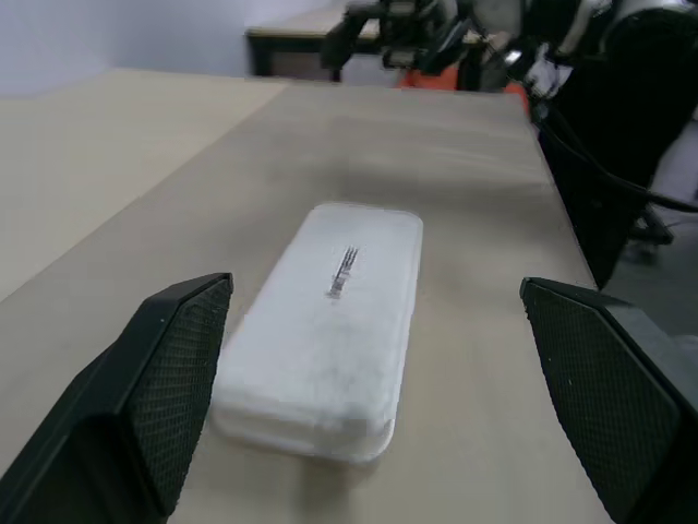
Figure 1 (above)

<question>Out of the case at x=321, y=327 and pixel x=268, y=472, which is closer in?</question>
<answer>pixel x=268, y=472</answer>
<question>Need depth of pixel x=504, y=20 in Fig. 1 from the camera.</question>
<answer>36.1 centimeters</answer>
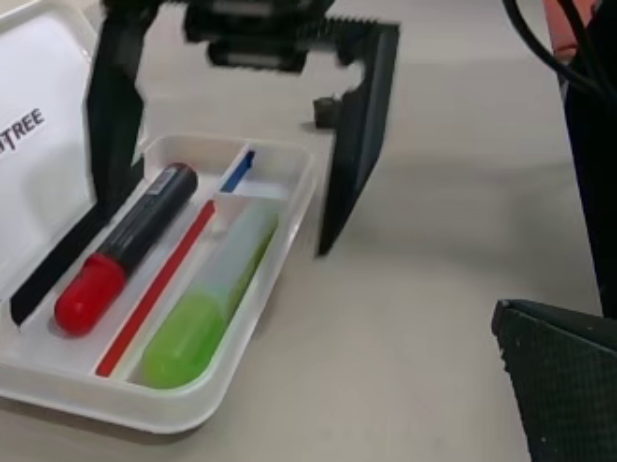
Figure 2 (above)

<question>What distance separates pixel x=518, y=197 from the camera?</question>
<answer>38.0 centimeters</answer>
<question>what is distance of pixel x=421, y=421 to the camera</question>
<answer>24.5 centimeters</answer>
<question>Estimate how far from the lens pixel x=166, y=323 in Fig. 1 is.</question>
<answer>6.9 centimeters</answer>
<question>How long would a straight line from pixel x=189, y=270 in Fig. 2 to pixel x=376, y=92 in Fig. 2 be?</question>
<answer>11.1 centimeters</answer>
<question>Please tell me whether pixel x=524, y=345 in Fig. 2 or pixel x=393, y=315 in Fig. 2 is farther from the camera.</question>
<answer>pixel x=393, y=315 in Fig. 2</answer>
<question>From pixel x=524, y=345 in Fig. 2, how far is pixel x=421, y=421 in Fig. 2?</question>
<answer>15.1 centimeters</answer>
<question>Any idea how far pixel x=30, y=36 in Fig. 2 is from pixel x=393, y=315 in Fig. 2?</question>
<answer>19.0 centimeters</answer>
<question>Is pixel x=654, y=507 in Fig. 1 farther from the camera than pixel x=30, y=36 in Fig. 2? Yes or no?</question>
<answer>no</answer>
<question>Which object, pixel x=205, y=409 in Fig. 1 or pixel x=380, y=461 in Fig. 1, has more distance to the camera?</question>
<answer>pixel x=380, y=461 in Fig. 1</answer>
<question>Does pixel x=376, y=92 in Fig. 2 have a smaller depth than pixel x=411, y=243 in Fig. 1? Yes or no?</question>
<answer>yes</answer>
